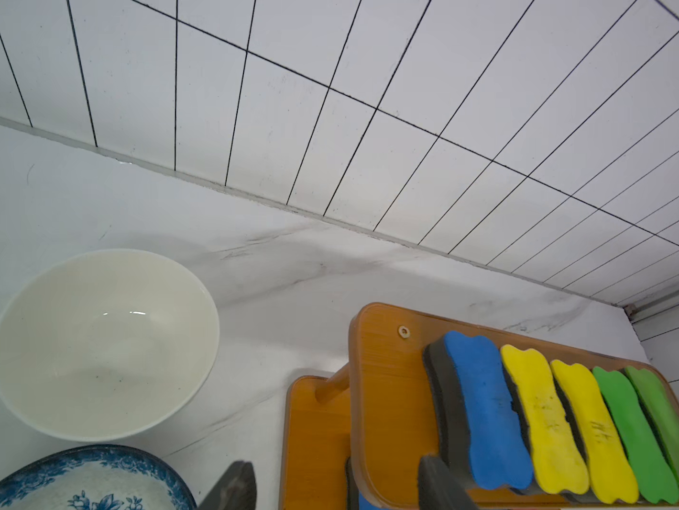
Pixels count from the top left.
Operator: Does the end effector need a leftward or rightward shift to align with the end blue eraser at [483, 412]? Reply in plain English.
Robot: The side of the gripper that the end blue eraser at [483, 412] is on is the right.
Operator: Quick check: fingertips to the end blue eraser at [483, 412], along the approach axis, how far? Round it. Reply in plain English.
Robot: For the fingertips to be even with the end blue eraser at [483, 412], the arm must advance 2 in.
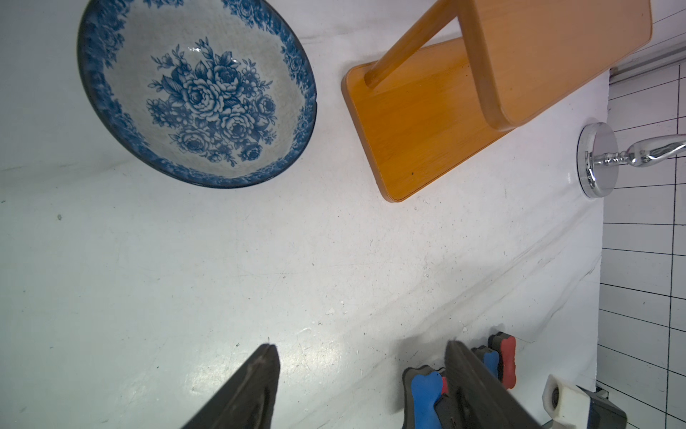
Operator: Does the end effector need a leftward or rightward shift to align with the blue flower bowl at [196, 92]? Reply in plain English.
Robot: The side of the gripper that the blue flower bowl at [196, 92] is on is the left.
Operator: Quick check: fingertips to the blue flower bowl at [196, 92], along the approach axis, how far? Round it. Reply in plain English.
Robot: For the fingertips to be even with the blue flower bowl at [196, 92], the arm must advance 5 in.
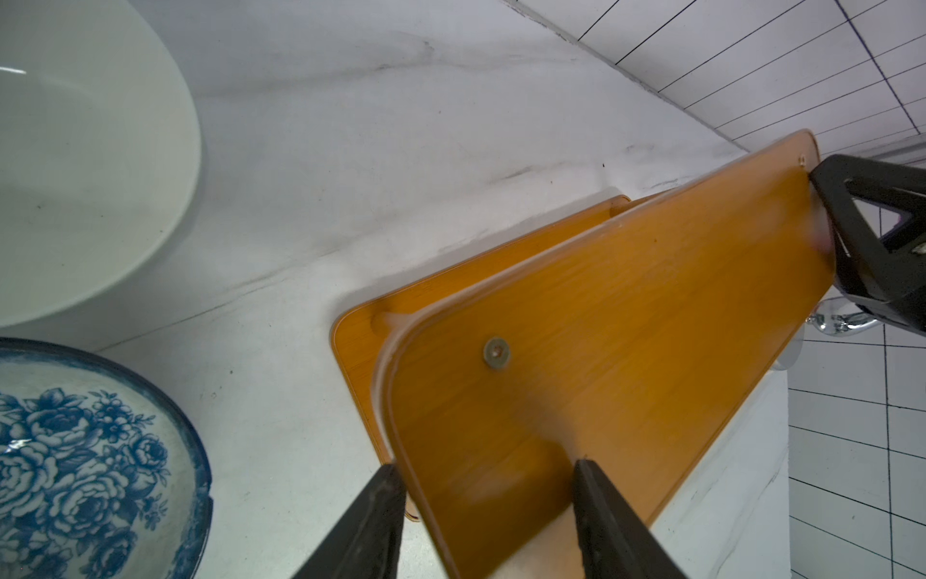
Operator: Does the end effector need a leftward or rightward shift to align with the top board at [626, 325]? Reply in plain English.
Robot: The side of the gripper that the top board at [626, 325] is on is the right.
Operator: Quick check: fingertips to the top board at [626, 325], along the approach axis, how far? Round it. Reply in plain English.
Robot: For the fingertips to be even with the top board at [626, 325], the arm must advance 1 in.
